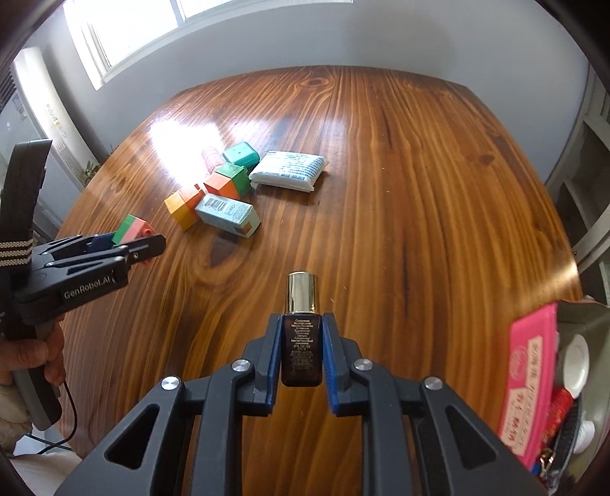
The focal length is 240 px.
Which is further into the scene, the spot at (x=342, y=144) or the spot at (x=436, y=342)?
[a] the spot at (x=342, y=144)
[b] the spot at (x=436, y=342)
Answer:
a
The spot at (x=345, y=280) and the spot at (x=182, y=145): which is further from the camera?
[a] the spot at (x=345, y=280)
[b] the spot at (x=182, y=145)
Answer:
b
Which of the spot at (x=190, y=198) and the spot at (x=287, y=147) is the camera farther from?
[a] the spot at (x=190, y=198)
[b] the spot at (x=287, y=147)
Answer:
b
Please compute the straight-line distance between the spot at (x=345, y=280) and the spot at (x=436, y=342).
[a] 13.0 inches
[b] 6.7 inches
[c] 3.5 inches
[d] 1.8 inches
Answer:
c
Find the depth of the spot at (x=396, y=439).
[a] 1.1 inches
[b] 2.7 inches
[c] 0.7 inches
[d] 1.7 inches
Answer:
d
What is the true 3D distance from the spot at (x=396, y=439) to the spot at (x=287, y=147)?
[a] 12.2 inches
[b] 18.7 inches
Answer:
a
